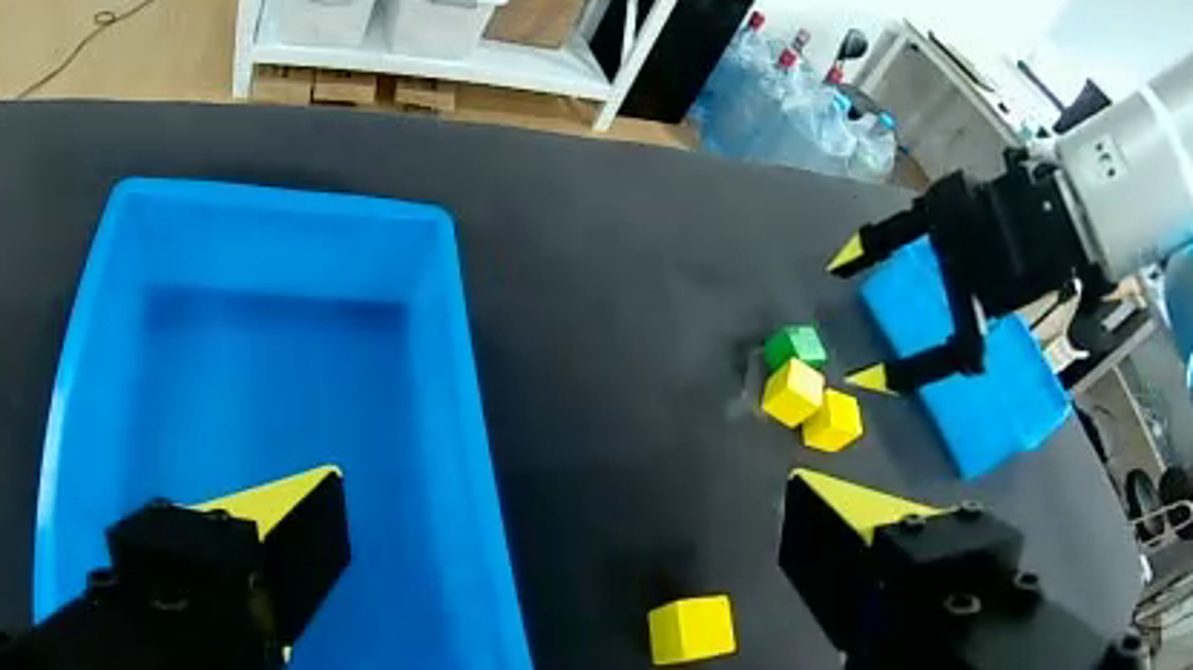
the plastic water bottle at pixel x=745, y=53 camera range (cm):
191.4
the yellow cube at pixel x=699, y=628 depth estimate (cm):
24.0
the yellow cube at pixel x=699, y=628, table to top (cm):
2.9
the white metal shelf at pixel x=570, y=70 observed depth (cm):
179.4
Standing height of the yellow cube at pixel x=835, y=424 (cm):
3.1
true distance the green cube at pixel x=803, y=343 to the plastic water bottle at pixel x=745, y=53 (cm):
174.6
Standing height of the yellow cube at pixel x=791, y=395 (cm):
3.0
